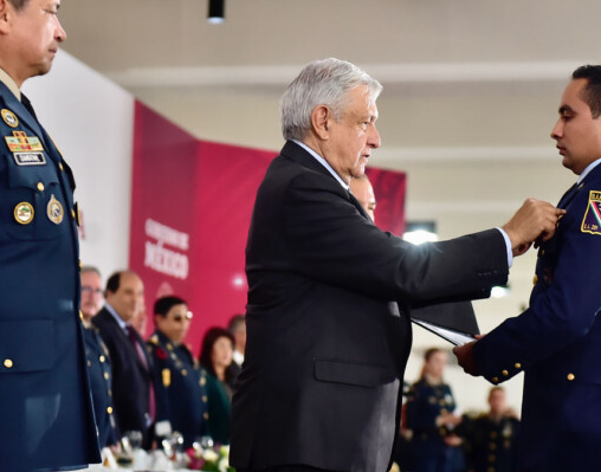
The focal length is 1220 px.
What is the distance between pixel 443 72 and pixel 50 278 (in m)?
6.63

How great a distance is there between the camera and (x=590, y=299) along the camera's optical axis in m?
2.23

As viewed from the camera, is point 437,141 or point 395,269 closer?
point 395,269

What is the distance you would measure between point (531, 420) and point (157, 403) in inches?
141

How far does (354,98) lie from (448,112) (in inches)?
339

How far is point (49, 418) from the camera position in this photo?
1.83 m

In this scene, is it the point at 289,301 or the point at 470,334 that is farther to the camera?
the point at 470,334

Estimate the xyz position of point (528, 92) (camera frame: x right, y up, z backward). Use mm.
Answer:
(1619, 1018, -8633)

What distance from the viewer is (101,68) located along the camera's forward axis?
8738 mm

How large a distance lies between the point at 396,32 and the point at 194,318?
98.3 inches

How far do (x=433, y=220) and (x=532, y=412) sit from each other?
12.8 meters

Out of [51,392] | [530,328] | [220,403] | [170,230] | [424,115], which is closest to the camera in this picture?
[51,392]

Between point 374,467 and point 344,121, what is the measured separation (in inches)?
24.2

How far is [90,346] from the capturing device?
4905mm

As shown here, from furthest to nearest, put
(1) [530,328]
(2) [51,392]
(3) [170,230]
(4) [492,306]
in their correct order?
(4) [492,306] > (3) [170,230] > (1) [530,328] > (2) [51,392]

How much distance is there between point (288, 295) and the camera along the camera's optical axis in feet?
6.74

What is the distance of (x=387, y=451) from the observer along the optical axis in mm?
2075

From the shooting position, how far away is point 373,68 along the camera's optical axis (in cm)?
829

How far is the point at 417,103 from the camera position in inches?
420

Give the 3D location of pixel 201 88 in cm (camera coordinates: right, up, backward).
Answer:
(-71, 106, -876)

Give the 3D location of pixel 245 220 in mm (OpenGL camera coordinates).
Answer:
(-419, 117, -9297)

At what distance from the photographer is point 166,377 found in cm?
583

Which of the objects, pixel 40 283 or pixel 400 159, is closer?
pixel 40 283
